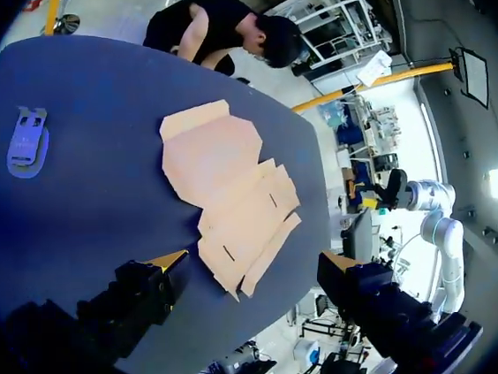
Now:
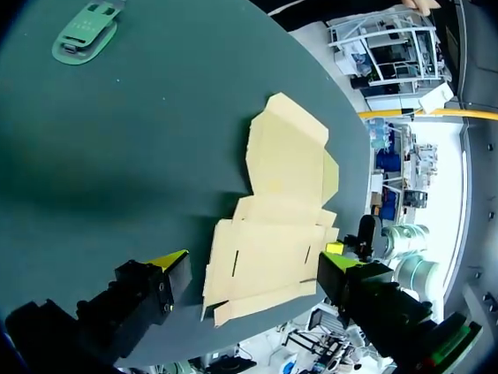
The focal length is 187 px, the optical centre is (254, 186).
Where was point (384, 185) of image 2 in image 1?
[352, 158]
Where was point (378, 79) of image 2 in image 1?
[318, 60]
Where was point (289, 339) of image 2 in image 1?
[304, 329]
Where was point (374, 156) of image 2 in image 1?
[333, 134]
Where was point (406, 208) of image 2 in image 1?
[380, 173]
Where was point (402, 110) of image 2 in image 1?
[342, 91]
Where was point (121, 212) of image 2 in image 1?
[105, 278]
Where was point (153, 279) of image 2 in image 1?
on the gripper
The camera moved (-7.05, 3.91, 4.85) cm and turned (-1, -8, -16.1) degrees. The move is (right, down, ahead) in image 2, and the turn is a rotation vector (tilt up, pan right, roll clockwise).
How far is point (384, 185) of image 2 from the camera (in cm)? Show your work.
In image 1: (352, 158)
Lens distortion: too large to triangulate
Depth by eye ≈ 351.9 cm
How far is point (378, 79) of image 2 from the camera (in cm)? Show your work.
In image 1: (318, 60)
Lens distortion: too large to triangulate
Depth by eye ≈ 243.2 cm
